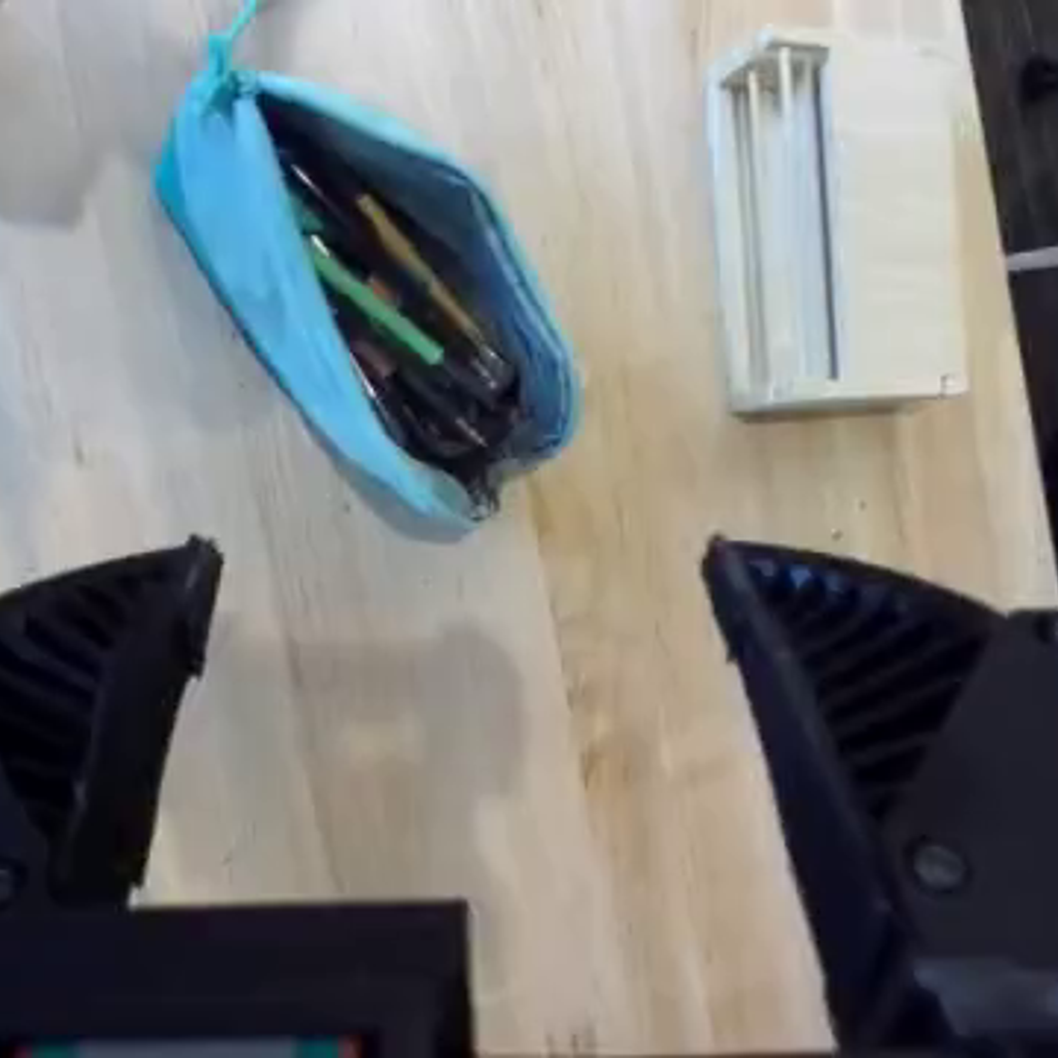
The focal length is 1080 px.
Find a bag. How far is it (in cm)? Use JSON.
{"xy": [218, 171], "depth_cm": 46.5}
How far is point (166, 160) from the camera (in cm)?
50.0
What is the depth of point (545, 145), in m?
0.563
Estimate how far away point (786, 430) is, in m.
0.595
